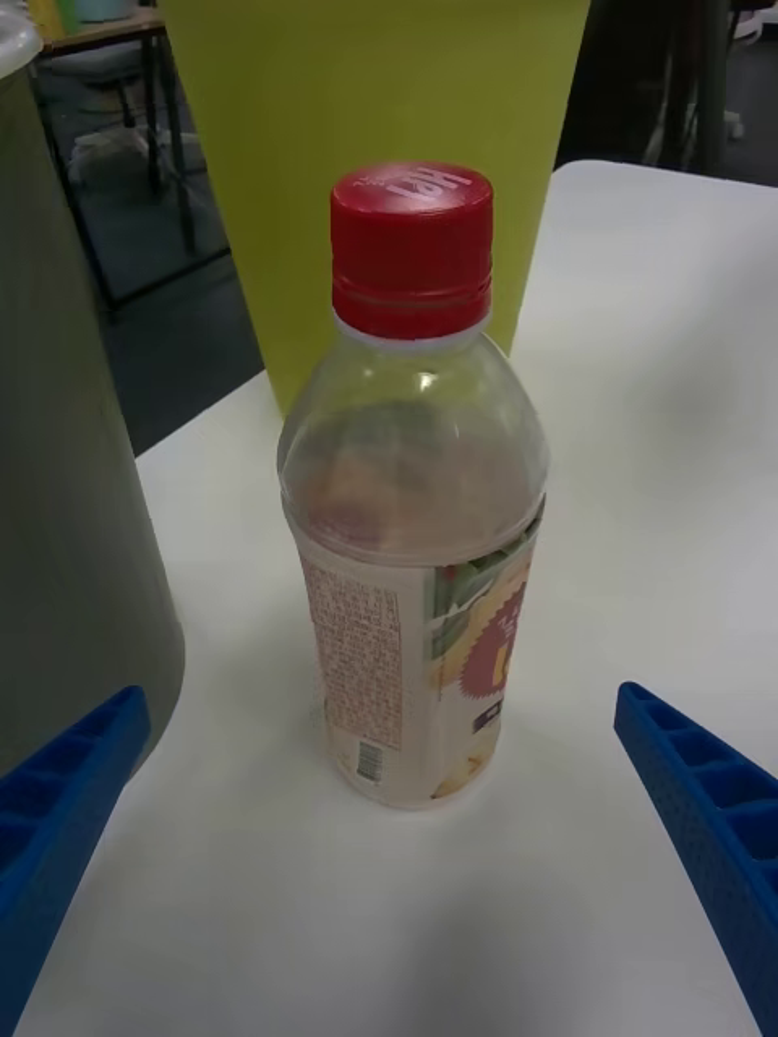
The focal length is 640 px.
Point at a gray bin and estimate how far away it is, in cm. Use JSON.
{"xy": [65, 486], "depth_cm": 17.1}
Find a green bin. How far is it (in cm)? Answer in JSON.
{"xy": [371, 99], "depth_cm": 24.4}
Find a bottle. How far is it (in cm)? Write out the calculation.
Position in the image: (418, 537)
Endpoints: (285, 508), (549, 455)
Apparent size = √((549 − 285)² + (508 − 455)²) = 269 px
Physical size ≈ 6.4 cm
Distance from the camera = focal length × physical size ÷ apparent size = 640 × 6.4 ÷ 269 = 15.2 cm
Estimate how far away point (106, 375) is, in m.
0.191
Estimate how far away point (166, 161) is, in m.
2.761
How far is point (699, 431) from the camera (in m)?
0.401
